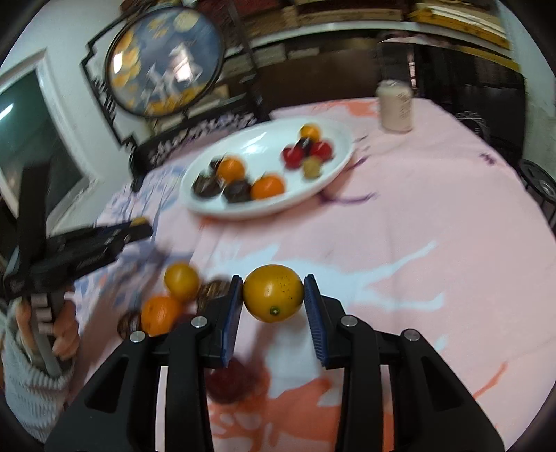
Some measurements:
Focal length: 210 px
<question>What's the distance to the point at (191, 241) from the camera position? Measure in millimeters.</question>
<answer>Looks like 246 mm.</answer>
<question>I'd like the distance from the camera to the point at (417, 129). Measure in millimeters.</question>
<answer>The point at (417, 129) sits about 298 mm away.</answer>
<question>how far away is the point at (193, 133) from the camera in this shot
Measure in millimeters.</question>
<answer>Estimated at 469 mm.</answer>
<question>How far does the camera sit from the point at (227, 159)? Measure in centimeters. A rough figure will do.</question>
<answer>Estimated at 28 cm.</answer>
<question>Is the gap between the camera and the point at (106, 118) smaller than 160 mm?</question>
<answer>No.</answer>
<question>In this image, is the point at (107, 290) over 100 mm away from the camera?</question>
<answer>Yes.</answer>
